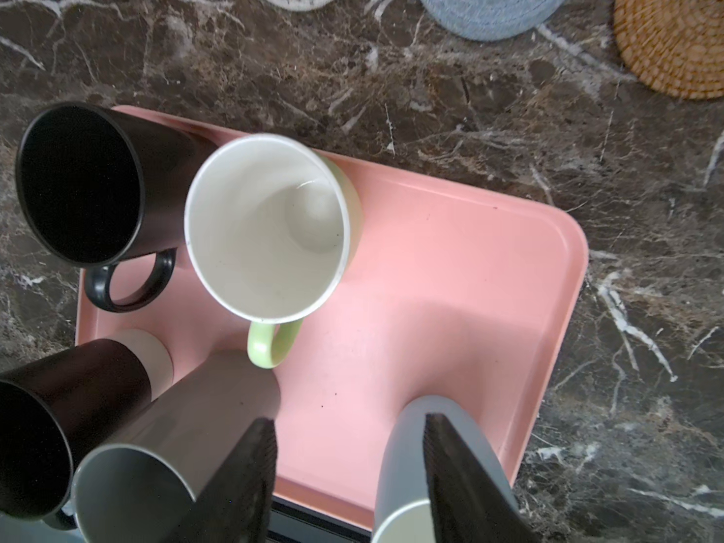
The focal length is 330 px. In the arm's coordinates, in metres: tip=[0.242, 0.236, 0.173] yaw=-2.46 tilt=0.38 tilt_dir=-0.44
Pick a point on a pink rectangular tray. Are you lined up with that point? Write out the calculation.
Pink rectangular tray: pixel (444, 316)
Going straight down, the gripper lands at: (387, 291)
Offset right in the image: about 0.043 m
Offset up in the image: about -0.017 m
Image right, in the arm's axes = (cos(yaw), sin(yaw)) = (cos(-2.46), sin(-2.46)) = (-0.777, -0.630)
Image up, in the arm's axes = (-sin(yaw), cos(yaw)) = (0.630, -0.777)
Move = offset right * image right + offset up * image up = 0.043 * (-0.777, -0.630) + (-0.017) * (0.630, -0.777) = (-0.044, -0.014) m
New position = tip + move = (0.242, 0.236) + (-0.044, -0.014) = (0.198, 0.222) m
Length of the move = sqrt((-0.044)^2 + (-0.014)^2) = 0.046 m
Lined up (within 0.02 m)? 0.046 >= 0.02, so no
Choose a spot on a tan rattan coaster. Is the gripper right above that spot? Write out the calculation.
Tan rattan coaster: pixel (713, 15)
Going straight down, the gripper lands at: (387, 291)
Offset right in the image: about 0.191 m
Offset up in the image: about 0.168 m
Image right, in the arm's axes = (cos(yaw), sin(yaw)) = (cos(-2.46), sin(-2.46)) = (-0.777, -0.630)
Image up, in the arm's axes = (-sin(yaw), cos(yaw)) = (0.630, -0.777)
Move = offset right * image right + offset up * image up = 0.191 * (-0.777, -0.630) + 0.168 * (0.630, -0.777) = (-0.043, -0.251) m
New position = tip + move = (0.242, 0.236) + (-0.043, -0.251) = (0.199, -0.015) m
Length of the move = sqrt((-0.043)^2 + (-0.251)^2) = 0.255 m
Lined up (within 0.02 m)? 0.255 >= 0.02, so no
